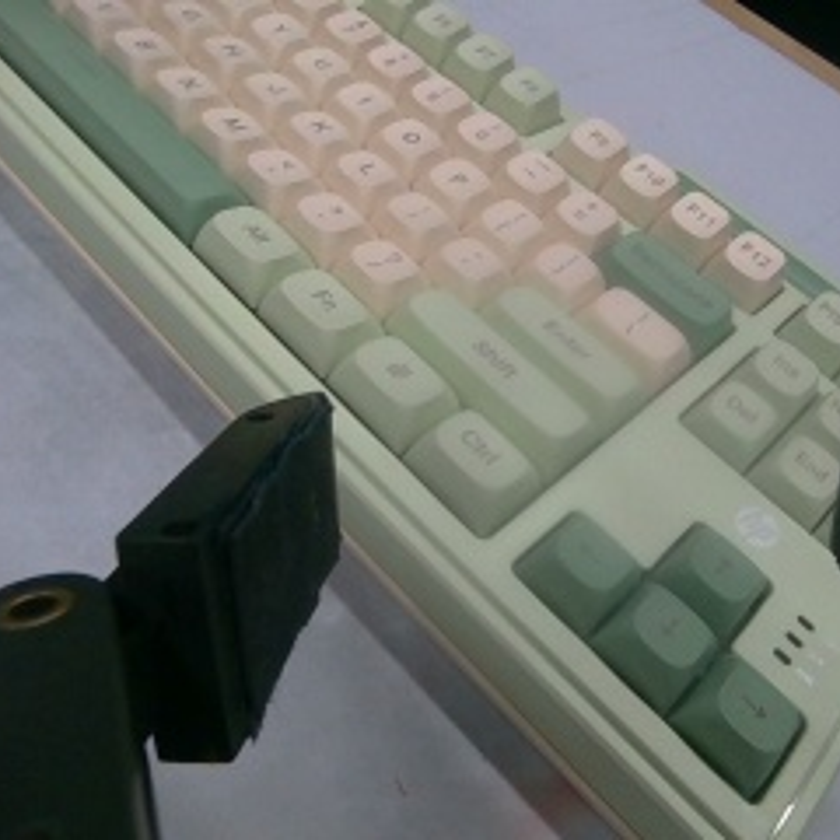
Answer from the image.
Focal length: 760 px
(1) distance from camera to the green space bar (inches)? Format: JSON
Solution: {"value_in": 6.7}
(2) What would you say the width of the Ctrl key at (463, 460) is (inches)? Format: JSON
Solution: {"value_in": 0.8}
(3) Depth comparison between the keyboard and the Ctrl key at (463, 460): which is farther? Format: JSON
Solution: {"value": "keyboard"}
